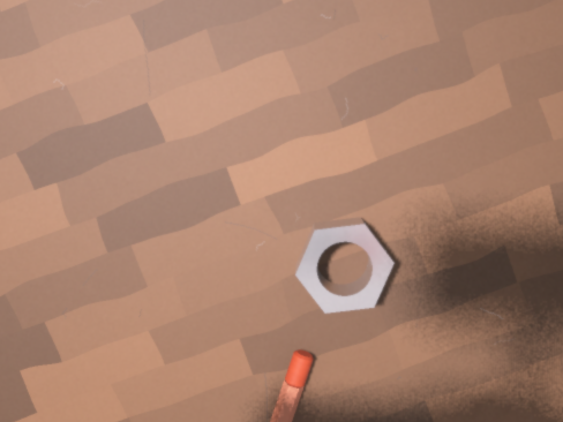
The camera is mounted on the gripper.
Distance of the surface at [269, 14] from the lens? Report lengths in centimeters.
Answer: about 23.8 centimeters
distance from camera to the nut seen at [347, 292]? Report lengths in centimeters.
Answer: about 24.0 centimeters
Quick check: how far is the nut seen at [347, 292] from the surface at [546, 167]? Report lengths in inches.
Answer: about 3.6 inches
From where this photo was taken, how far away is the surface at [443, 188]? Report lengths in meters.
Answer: about 0.245 meters
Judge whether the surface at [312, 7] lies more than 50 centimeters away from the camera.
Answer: no
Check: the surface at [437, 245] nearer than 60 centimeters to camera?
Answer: yes
